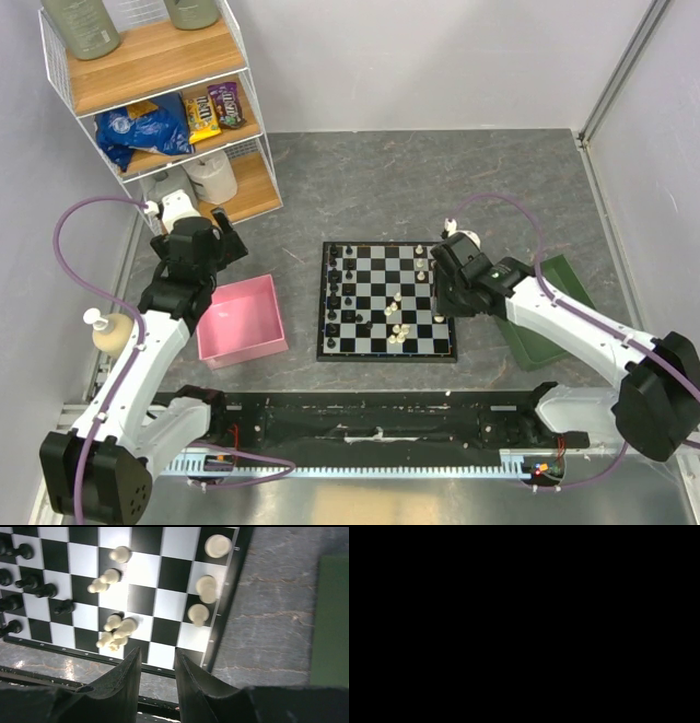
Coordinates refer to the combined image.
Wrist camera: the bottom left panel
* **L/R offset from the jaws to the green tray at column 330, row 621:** right by 158 millimeters
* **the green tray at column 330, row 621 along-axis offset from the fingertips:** 34 millimeters
